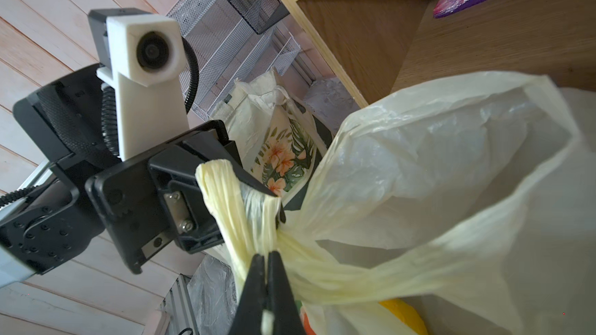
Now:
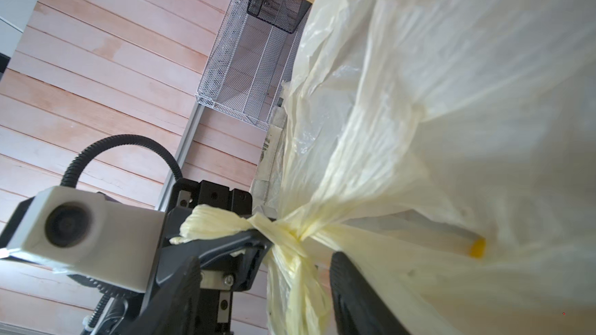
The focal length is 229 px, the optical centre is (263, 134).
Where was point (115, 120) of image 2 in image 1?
[10, 40]
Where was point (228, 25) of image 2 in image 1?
out of view
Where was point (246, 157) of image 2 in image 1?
hidden
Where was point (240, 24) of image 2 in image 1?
[209, 0]
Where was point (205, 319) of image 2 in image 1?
moved
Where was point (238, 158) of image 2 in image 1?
hidden
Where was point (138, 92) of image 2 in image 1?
[56, 19]
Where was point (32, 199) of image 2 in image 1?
moved
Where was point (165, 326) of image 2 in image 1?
on the gripper
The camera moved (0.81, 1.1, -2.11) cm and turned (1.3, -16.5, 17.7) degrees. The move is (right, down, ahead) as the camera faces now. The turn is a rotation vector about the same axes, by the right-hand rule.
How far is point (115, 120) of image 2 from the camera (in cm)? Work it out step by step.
Match in image 1: (10, 40)
Lens distortion: small
With the camera's turn undone = (10, 40) rotated by (-1.3, 16.5, -17.7) degrees = (113, 120)
Disparity in x = 113 - 115 = -2 px, too small to triangulate
Estimated depth ≈ 65.4 cm
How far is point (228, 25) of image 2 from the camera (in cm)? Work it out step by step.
Match in image 1: out of view, so can't triangulate
Estimated depth ≈ 59.7 cm
